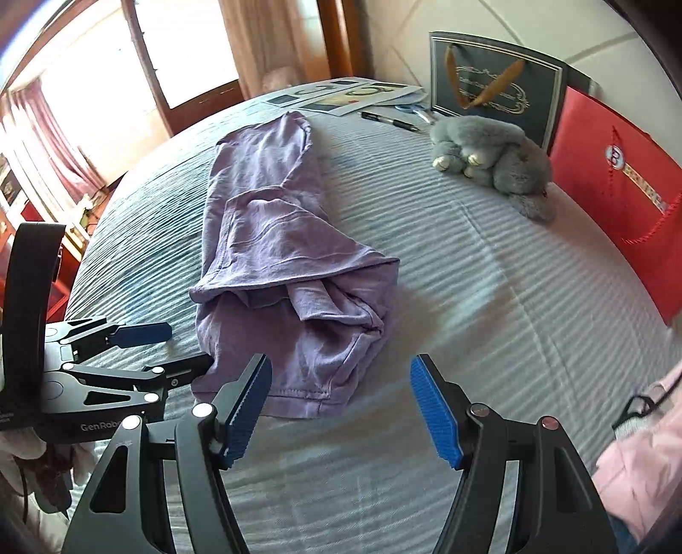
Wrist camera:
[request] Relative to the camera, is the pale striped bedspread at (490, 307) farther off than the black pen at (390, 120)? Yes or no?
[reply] no
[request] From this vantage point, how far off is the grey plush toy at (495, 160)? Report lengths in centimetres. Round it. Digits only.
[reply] 22
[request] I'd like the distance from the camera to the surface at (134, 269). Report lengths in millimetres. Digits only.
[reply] 273
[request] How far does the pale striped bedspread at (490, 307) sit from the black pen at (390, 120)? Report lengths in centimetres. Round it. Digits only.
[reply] 37
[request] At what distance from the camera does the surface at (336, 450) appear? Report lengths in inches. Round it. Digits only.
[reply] 5
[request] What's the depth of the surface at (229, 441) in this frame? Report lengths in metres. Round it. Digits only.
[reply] 0.06
